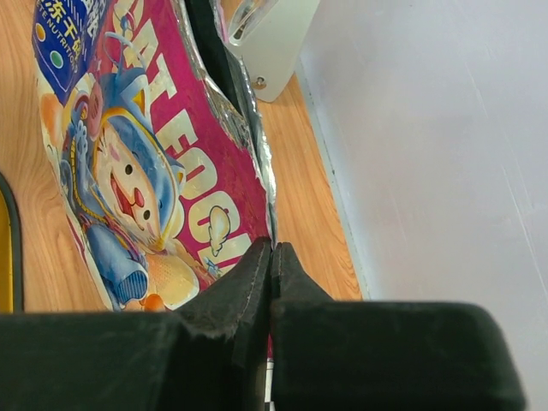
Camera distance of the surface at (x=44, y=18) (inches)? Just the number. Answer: 9.7
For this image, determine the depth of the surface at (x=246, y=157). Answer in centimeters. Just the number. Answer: 13.5
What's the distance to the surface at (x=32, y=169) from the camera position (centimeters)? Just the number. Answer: 38.1
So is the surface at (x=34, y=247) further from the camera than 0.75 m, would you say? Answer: No
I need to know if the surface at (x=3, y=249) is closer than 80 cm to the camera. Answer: Yes
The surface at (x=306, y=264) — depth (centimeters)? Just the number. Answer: 49.6
